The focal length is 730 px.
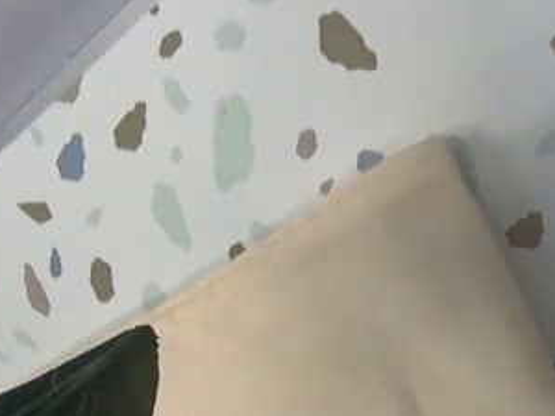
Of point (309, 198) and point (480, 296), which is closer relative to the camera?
point (480, 296)

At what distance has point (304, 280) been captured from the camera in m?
0.20

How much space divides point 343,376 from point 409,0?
10.2 centimetres

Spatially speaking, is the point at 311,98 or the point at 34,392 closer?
the point at 34,392

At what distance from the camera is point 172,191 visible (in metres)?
0.23

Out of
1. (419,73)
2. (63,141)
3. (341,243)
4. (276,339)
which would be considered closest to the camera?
(419,73)

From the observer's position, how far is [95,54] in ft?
0.78

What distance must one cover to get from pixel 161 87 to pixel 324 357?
0.09 m

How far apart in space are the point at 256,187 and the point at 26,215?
0.11 m

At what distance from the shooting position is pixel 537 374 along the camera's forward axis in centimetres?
16.7

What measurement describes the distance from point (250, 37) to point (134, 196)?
70 millimetres

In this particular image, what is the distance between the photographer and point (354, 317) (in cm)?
19.7

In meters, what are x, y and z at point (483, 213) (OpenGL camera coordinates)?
(0.049, -0.001, -0.169)

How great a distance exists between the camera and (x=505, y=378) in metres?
0.17

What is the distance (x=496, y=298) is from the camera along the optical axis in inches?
6.70

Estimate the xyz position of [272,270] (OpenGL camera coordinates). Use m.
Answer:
(-0.001, -0.018, -0.211)

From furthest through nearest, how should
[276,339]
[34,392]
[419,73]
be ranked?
[276,339], [419,73], [34,392]

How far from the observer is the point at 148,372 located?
0.15 meters

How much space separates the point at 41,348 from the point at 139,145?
10.3 centimetres

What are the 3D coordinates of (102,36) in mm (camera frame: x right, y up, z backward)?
(-52, 52, -234)

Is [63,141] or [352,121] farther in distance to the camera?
[63,141]

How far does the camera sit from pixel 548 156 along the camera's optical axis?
0.514 ft
